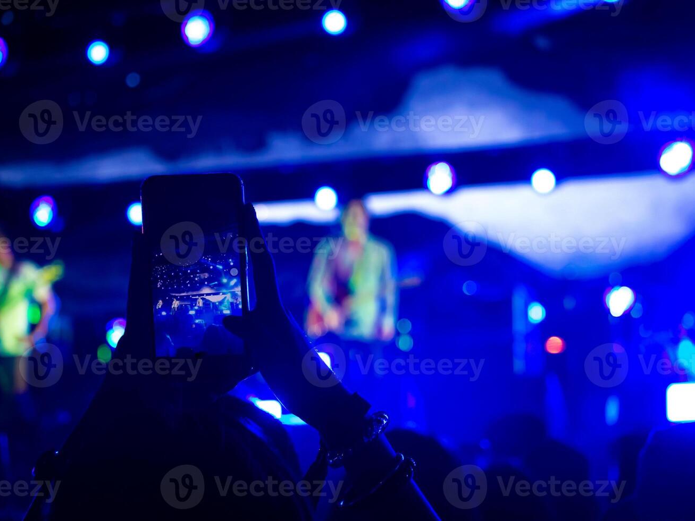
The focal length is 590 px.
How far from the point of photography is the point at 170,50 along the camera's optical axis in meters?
4.73

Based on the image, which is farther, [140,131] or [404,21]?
[140,131]

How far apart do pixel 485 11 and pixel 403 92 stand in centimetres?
106

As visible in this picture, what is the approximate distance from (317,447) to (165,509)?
0.21 metres

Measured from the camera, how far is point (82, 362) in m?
6.06

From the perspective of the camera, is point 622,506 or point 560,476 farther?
point 560,476

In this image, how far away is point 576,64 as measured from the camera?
16.3 feet

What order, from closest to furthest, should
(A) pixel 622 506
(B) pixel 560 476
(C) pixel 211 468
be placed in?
(C) pixel 211 468 → (A) pixel 622 506 → (B) pixel 560 476

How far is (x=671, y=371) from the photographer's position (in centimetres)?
518

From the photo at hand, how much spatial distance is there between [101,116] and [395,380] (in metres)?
3.73

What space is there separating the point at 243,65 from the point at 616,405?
457cm

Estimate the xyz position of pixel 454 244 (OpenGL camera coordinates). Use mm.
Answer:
(1088, 165, -5942)

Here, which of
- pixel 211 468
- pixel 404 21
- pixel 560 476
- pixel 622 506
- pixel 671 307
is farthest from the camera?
pixel 671 307

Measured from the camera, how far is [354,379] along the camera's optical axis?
526 centimetres

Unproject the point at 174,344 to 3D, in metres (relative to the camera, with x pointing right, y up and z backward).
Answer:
(-0.22, -0.11, -0.74)

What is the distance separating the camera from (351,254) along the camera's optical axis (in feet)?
19.5

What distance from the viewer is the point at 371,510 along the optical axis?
0.61 meters

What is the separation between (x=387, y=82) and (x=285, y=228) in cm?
180

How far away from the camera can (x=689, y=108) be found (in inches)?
192

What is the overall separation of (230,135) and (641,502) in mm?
4918

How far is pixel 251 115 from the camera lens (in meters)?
5.58

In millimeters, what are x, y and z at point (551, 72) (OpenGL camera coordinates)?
(1774, 1633, -5051)

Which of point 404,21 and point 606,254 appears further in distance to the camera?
point 606,254
